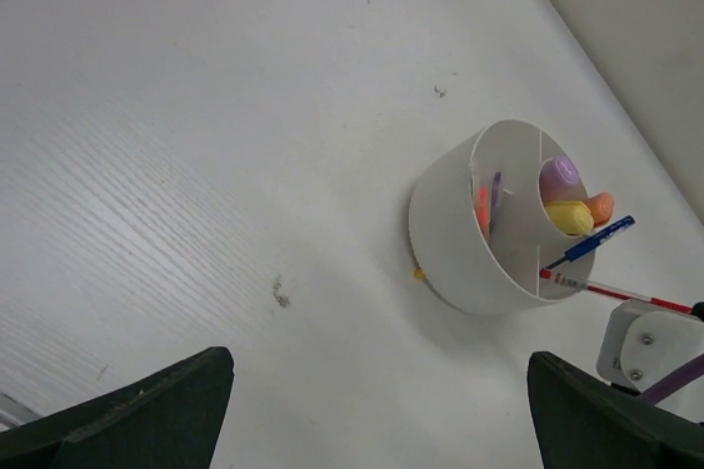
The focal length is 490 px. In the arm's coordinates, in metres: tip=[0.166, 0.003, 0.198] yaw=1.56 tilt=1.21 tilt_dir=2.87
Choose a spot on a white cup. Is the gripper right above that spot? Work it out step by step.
White cup: at (465, 253)
Spot straight below the gripper: (209, 393)
Gap right in the picture ≈ 0.148 m
Gap up in the picture ≈ 0.102 m
Picture right, in the arm's axes = (cos(yaw), sin(yaw)) = (cos(1.56), sin(1.56)) = (0.011, 1.000)
Picture up, in the arm's axes = (-sin(yaw), cos(yaw)) = (-1.000, 0.011)
Move = gap right × picture right + gap up × picture up = 0.148 × (0.011, 1.000) + 0.102 × (-1.000, 0.011) = (-0.100, 0.149) m
Target = tip + move = (0.166, 0.003) + (-0.100, 0.149) = (0.066, 0.152) m
Length of the move = √((-0.100)² + 0.149²) = 0.179 m
Lined up (within 0.02 m)? 0.179 ≥ 0.02, so no
